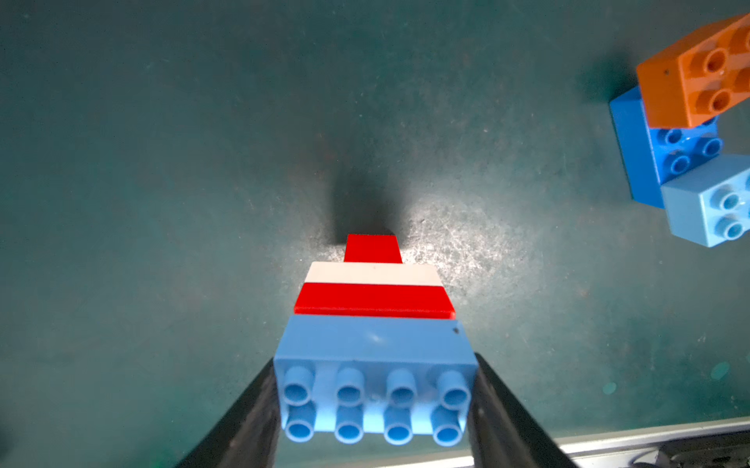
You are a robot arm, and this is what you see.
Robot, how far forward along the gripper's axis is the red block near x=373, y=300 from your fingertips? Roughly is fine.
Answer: Still 1cm.
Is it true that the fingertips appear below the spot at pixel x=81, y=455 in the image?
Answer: No.
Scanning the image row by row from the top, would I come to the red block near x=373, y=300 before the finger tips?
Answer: Yes.
